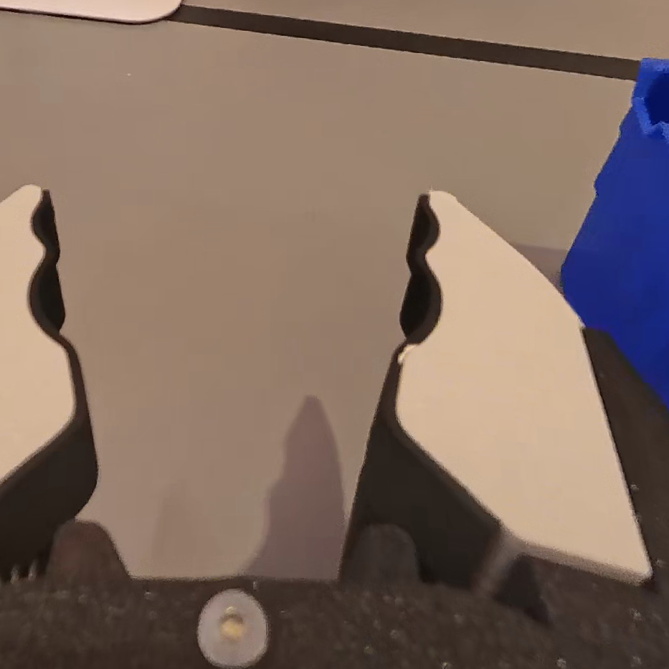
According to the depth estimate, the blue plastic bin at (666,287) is 183 millimeters from the camera.
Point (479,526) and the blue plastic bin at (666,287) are 140 millimeters apart.
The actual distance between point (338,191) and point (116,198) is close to 115 millimeters.
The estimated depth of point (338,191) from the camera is 296 millimeters.
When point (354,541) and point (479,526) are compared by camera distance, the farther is point (354,541).
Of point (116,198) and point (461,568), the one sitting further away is point (116,198).
